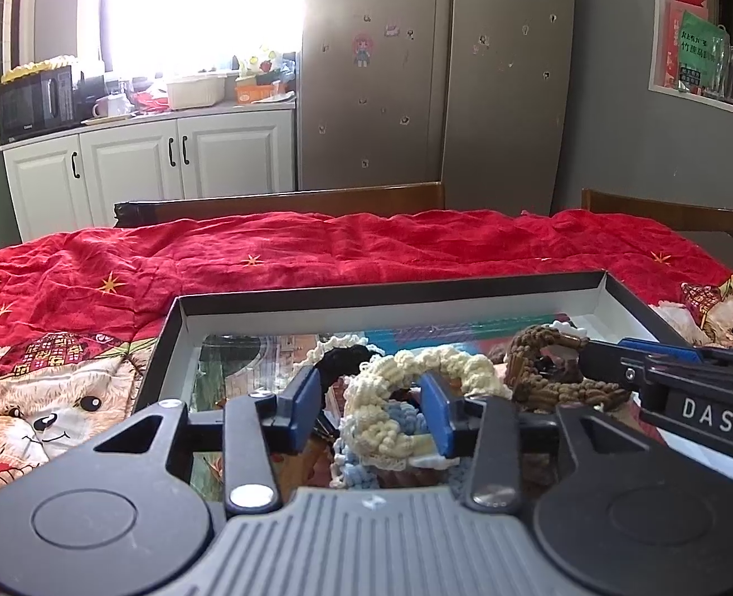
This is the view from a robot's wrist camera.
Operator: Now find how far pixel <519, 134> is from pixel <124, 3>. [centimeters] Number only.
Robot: 192.3
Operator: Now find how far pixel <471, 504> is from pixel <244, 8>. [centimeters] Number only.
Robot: 208.4
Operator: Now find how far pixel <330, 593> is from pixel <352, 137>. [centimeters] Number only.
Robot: 125.7
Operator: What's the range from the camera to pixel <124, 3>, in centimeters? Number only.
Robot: 137.1
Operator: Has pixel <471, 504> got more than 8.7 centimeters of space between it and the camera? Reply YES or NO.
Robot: NO
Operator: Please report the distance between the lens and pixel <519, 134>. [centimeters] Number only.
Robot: 125.6
